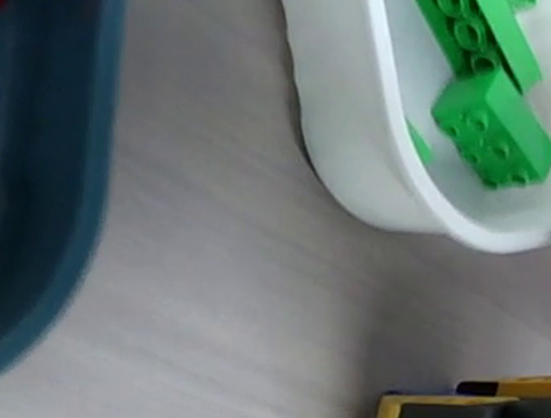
When the teal tray at pixel <16, 120> and the spot at <460, 353> are compared by camera distance, the farther is the spot at <460, 353>.
When the spot at <519, 260> and the spot at <349, 386> are compared by camera distance, the farther is the spot at <519, 260>.
The white tray at pixel <337, 120> has a depth from the camera of nine inches.
The photo places the spot at <165, 303> at a depth of eight inches.
